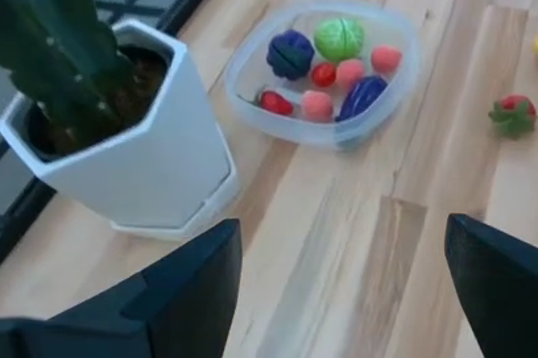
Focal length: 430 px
(1) How far in front of the end effector tip, along its axis, is the tupperware at (330,70)?
Solution: 0.334 m
(2) Is the gripper pointing at the tupperware at (330,70) tightly enough, meaning within 0.04 m?
Solution: yes
